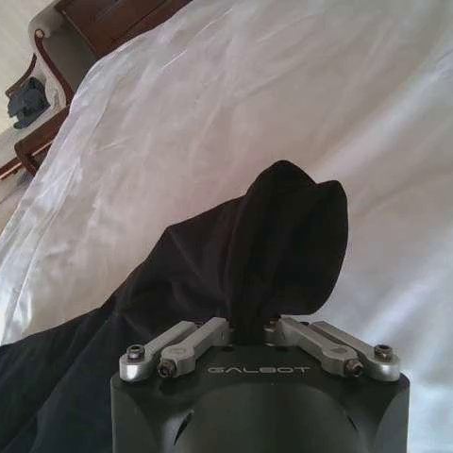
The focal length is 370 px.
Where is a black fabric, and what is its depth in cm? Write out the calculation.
Location: (27, 104)
Edges: (14, 90), (38, 115)
Size in pixels = sqrt((38 - 14)**2 + (115 - 90)**2) = 35 px
True size ~ 29.0 cm
Distance = focal length * true size / size in pixels = 370 * 29.0 / 35 = 306.6 cm
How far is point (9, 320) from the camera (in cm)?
55.2
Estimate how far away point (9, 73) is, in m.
3.399
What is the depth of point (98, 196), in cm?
65.5
